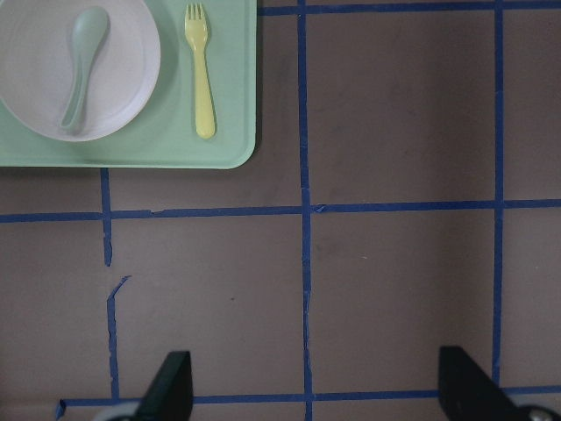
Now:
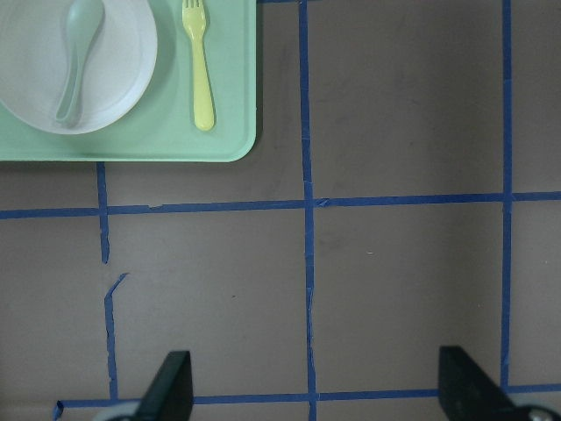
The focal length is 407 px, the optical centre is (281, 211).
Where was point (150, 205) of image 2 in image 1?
[152, 210]
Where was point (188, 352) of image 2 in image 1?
[187, 352]
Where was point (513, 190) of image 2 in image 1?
[504, 198]
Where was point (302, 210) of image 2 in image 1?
[300, 215]
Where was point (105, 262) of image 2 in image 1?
[108, 265]
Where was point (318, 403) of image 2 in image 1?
[314, 403]
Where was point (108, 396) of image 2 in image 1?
[109, 396]
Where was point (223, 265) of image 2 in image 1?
[222, 268]
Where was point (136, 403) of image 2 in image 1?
[136, 403]
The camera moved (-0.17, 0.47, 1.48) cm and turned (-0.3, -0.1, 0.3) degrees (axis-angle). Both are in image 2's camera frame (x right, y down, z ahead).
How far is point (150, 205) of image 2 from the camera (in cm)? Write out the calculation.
In image 1: (152, 210)
Lens distortion: small
Corrected for the turn = (152, 210) rotated by (0.3, 0.1, -0.3) degrees = (153, 209)
Parallax in y = 209 − 205 = 4 px, too small to triangulate
Depth ≈ 48.6 cm
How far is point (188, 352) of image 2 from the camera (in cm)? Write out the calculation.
In image 1: (187, 352)
Lens distortion: small
Corrected for the turn = (187, 352) rotated by (0.3, 0.1, -0.3) degrees = (189, 350)
Parallax in y = 350 − 352 = -2 px, too small to triangulate
Depth ≈ 50.4 cm
